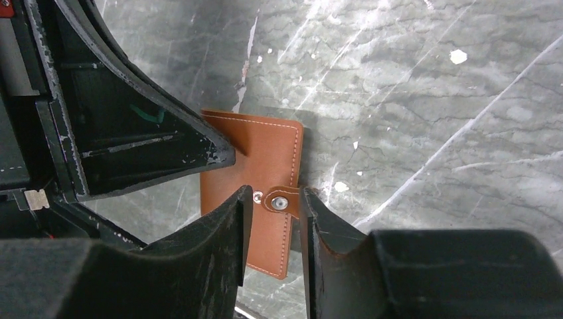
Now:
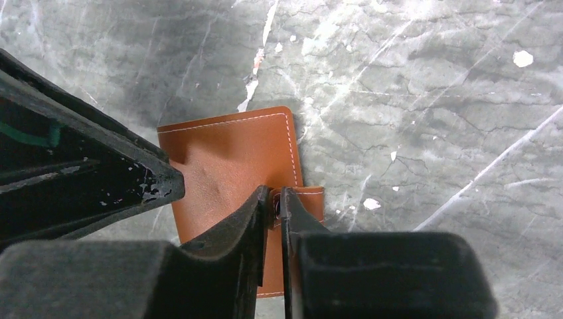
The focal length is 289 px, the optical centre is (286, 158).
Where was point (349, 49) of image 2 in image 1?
[313, 57]
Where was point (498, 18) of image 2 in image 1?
[433, 22]
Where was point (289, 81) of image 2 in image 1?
[269, 86]
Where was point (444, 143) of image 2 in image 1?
[397, 133]
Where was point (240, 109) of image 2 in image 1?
[234, 110]
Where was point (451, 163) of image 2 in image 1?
[404, 150]
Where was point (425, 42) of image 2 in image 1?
[374, 47]
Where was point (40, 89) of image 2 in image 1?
moved
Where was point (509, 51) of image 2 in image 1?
[445, 50]
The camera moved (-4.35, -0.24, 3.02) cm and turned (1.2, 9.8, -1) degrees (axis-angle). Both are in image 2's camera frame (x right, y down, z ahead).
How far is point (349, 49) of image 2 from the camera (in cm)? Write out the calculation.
Match in image 1: (313, 57)
Lens distortion: small
With the camera's turn undone = (313, 57) rotated by (-1.2, -9.8, 1) degrees = (265, 64)
Shift in x = 265 - 349 = -84 px
Pixels from centre = 265 - 286 = -21 px
Depth = (focal length * move right - pixels from centre * move ahead) / shift = (289 * (-4.35) - (-21) * 3.02) / (-84) = (-1257.15 - (-63.42)) / (-84) = -1193.73 / (-84) = 14.2 cm
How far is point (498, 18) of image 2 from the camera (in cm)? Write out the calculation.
Match in image 1: (433, 22)
Lens distortion: small
With the camera's turn undone = (433, 22) rotated by (-1.2, -9.8, 1) degrees = (376, 40)
Shift in x = 376 - 498 = -122 px
Pixels from centre = 376 - 286 = 90 px
Depth = (focal length * move right - pixels from centre * move ahead) / shift = (289 * (-4.35) - 90 * 3.02) / (-122) = (-1257.15 - 271.8) / (-122) = -1528.95 / (-122) = 12.5 cm
